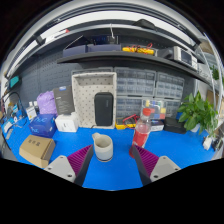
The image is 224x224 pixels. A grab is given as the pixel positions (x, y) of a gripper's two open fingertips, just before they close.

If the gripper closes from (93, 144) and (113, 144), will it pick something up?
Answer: Yes

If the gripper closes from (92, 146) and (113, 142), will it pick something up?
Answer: Yes

